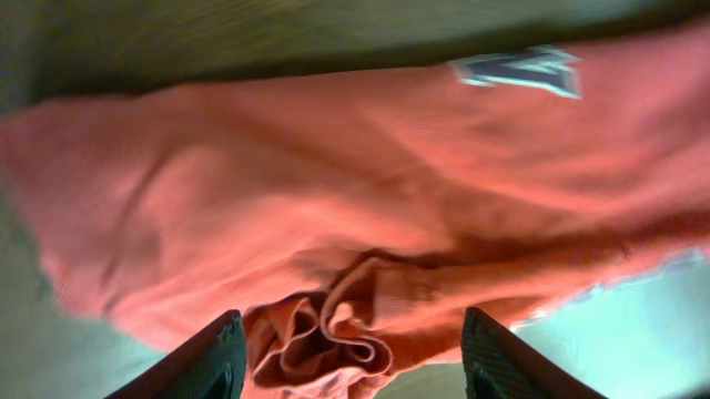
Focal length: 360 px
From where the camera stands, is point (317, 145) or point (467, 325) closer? Point (467, 325) is in front.
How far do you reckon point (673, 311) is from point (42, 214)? approx 37.9 centimeters
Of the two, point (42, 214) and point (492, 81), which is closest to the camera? Point (42, 214).
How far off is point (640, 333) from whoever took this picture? Maybe 27.9 centimeters.
